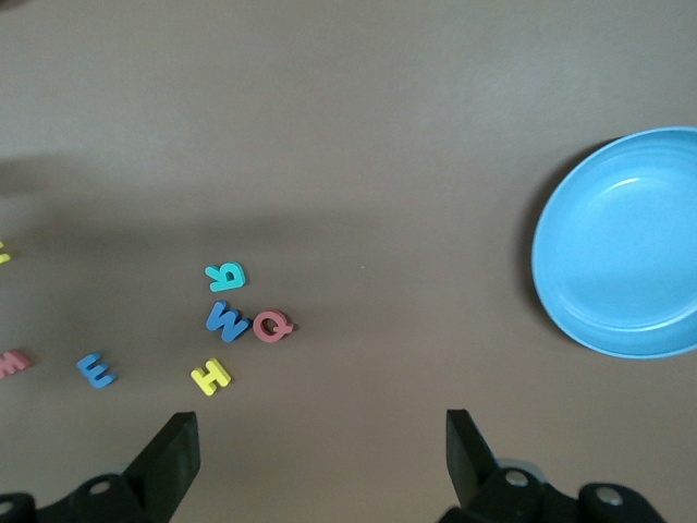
1. Does the TCP fall short of the blue plate at (615, 234) after 100 mm along its heading? Yes or no?
yes
2. Work out how far left or right the blue plate at (615, 234) is from the claw. (Unit: mm) Roughly is fine. Number only. Use signs: + is right.
+246
3. In the gripper frame, how far must I translate up or down so I'm aligned with the blue plate at (615, 234)? (Unit: mm) Roughly is fine. Number only. Use signs: + is up.
+61
